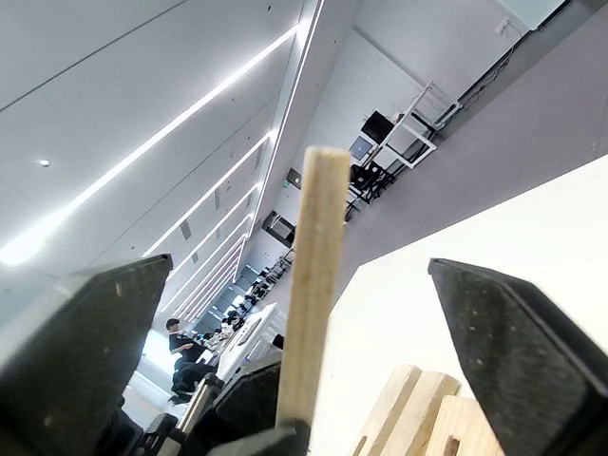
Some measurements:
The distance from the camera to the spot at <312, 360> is 2.8 inches.
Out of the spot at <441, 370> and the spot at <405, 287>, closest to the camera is the spot at <441, 370>.
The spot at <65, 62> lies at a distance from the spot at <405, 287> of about 90.0 inches.
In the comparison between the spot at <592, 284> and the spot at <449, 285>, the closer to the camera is the spot at <449, 285>.
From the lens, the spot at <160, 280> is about 3.4 inches away.
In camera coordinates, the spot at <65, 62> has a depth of 66.2 inches.
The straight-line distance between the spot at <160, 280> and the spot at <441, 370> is 12.3 inches.
